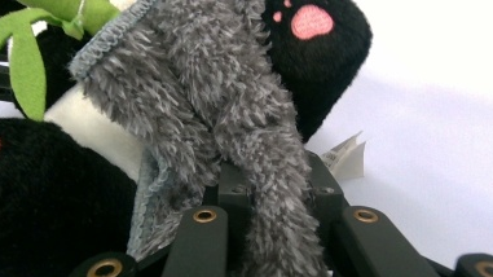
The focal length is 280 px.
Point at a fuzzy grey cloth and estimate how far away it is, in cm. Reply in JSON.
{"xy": [230, 117], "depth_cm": 9.0}
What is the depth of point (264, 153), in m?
0.084
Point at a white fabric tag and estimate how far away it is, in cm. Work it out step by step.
Pixel: (347, 155)
Edge pixels: (340, 144), (360, 177)
Span in pixels = √((360 − 340)² + (177 − 144)²) = 39 px
Actual span ≈ 2.3 cm
Depth = focal length × actual span / span in pixels = 280 × 2.3 / 39 = 16.5 cm
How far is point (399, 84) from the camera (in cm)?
18.7
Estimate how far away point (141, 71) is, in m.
0.091
